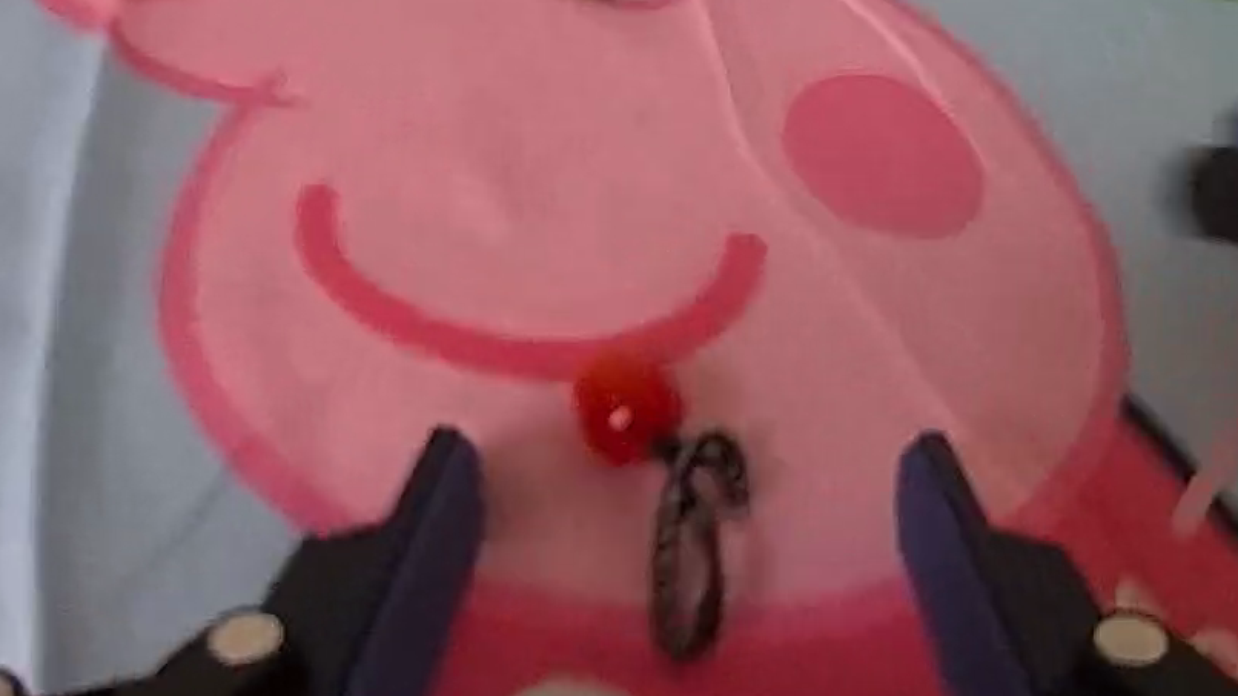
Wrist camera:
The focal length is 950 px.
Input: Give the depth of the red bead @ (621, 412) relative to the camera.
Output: around 5 inches
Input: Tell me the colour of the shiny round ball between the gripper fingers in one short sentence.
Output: The ball is red.
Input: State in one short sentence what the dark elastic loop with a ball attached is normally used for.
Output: It is normally used for tying back hair.
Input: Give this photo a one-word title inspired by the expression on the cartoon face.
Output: Smile
